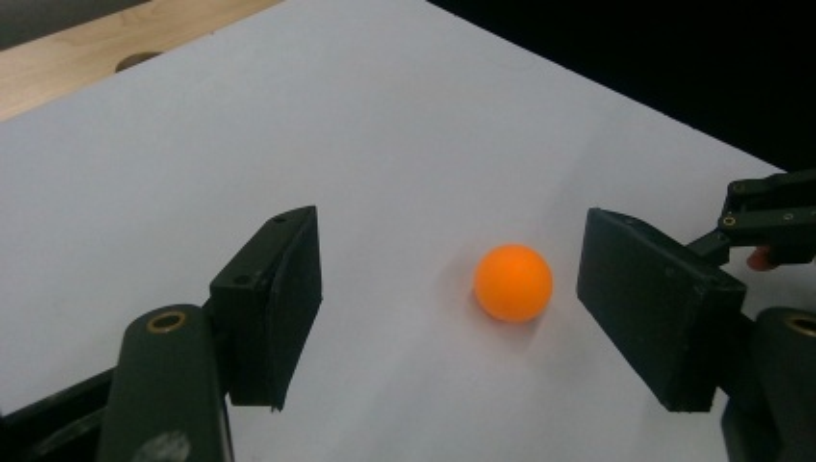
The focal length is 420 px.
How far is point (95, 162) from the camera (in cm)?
24.3
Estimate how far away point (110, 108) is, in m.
0.27
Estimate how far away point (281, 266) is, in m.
0.08
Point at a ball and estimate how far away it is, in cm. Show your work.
Position in the image: (514, 283)
Endpoints: (474, 282), (551, 282)
Size in pixels = 551 - 474 = 77 px
True size ≈ 3.8 cm
Distance from the camera = focal length × true size / size in pixels = 420 × 3.8 / 77 = 20.7 cm
